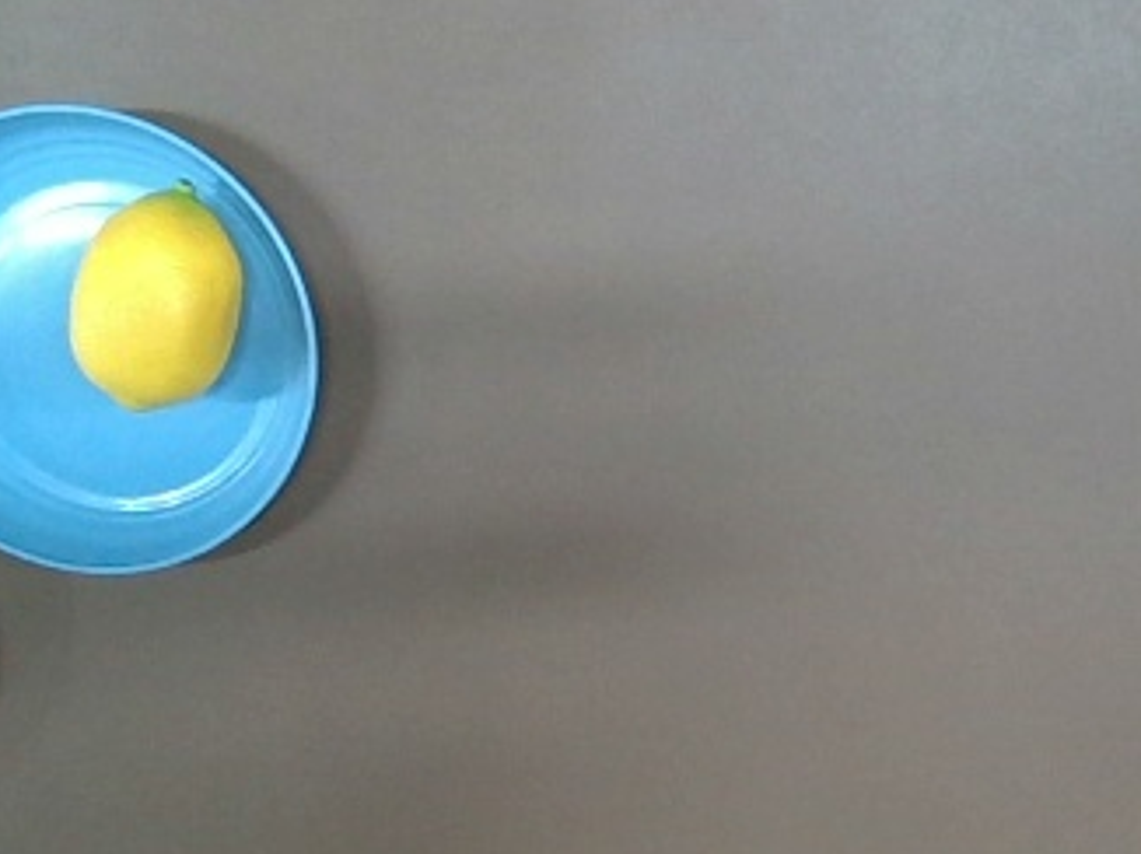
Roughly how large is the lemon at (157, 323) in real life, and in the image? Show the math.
Physical size ≈ 8.5 cm
Edge pixels: (157, 194), (157, 407)
Apparent size = 407 - 194 = 213 px
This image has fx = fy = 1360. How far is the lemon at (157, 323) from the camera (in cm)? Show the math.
Distance from the camera = focal length × physical size / apparent size = 1360 × 8.5 / 213 = 54.3 cm
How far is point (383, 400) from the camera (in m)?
0.598
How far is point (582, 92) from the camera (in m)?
0.567
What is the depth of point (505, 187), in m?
0.577
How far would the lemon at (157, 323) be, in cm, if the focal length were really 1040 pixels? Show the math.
Distance from the camera = focal length × physical size / apparent size = 1040 × 8.5 / 213 = 41.5 cm
